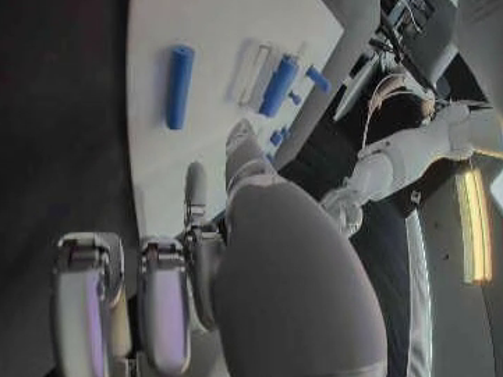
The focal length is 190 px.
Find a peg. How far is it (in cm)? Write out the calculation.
Pixel: (180, 86)
Endpoints: (173, 130), (183, 45)
Apparent span = √((183 − 173)² + (130 − 45)²) = 86 px
Real span ≈ 5.0 cm
Distance = focal length × real span ÷ apparent span = 190 × 5.0 ÷ 86 = 11.0 cm
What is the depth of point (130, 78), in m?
0.09
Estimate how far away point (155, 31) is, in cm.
8.3
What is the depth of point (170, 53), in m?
0.10
